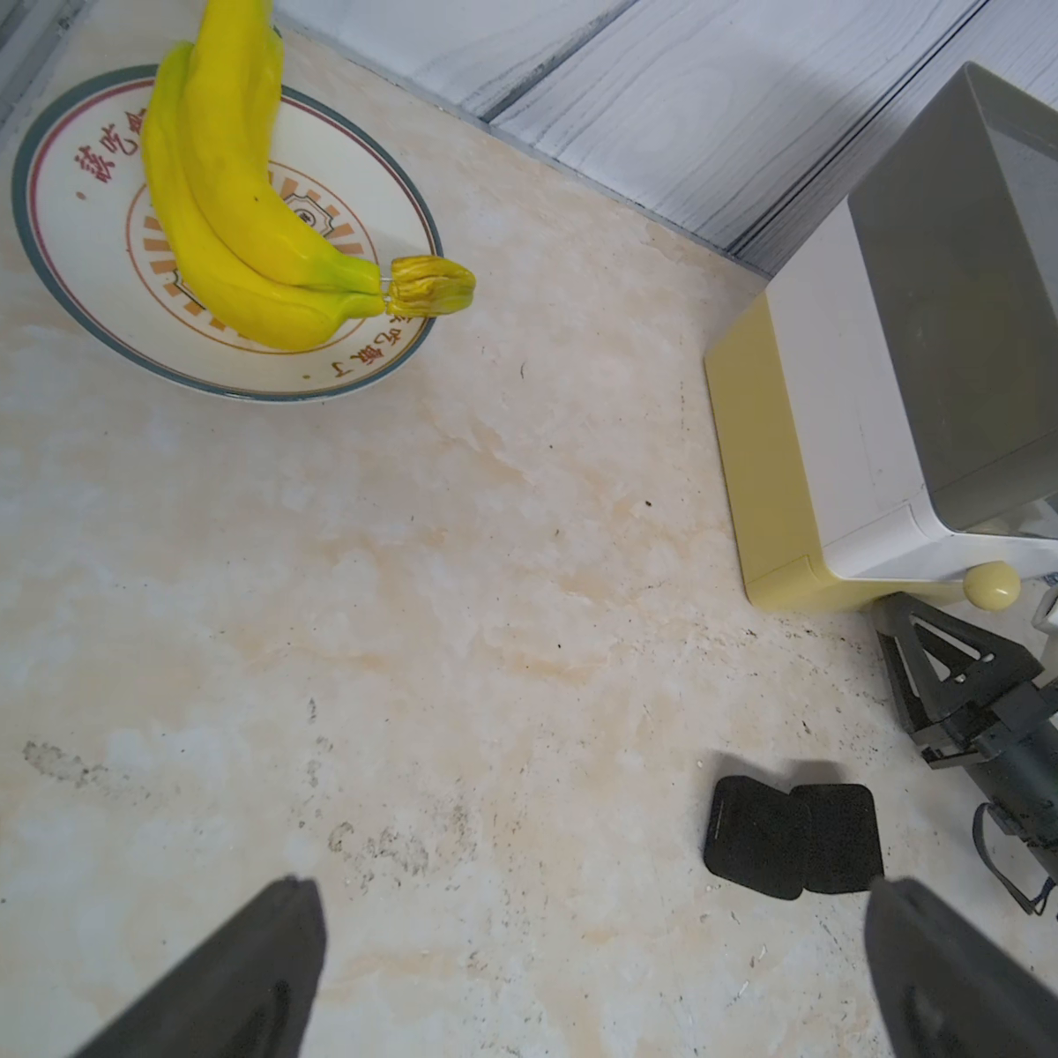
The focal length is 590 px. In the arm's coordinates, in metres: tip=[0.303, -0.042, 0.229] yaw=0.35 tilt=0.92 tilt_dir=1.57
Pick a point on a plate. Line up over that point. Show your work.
Plate: pixel (89, 226)
Where the gripper would land: (384, 834)
Error right in the image ≈ -0.173 m
Error up in the image ≈ 0.263 m
Image right, in the arm's axes = (cos(yaw), sin(yaw)) = (cos(0.35), sin(0.35)) = (0.939, 0.343)
Image up, in the arm's axes = (-sin(yaw), cos(yaw)) = (-0.343, 0.939)
Move = error right * image right + error up * image up = -0.173 * (0.939, 0.343) + 0.263 * (-0.343, 0.939) = (-0.253, 0.188) m
Goal = tip + move = (0.303, -0.042) + (-0.253, 0.188) = (0.050, 0.146) m
Length of the move = sqrt((-0.253)^2 + 0.188^2) = 0.315 m
Lined up before the move (within 0.02 m)? 0.315 >= 0.02, so no
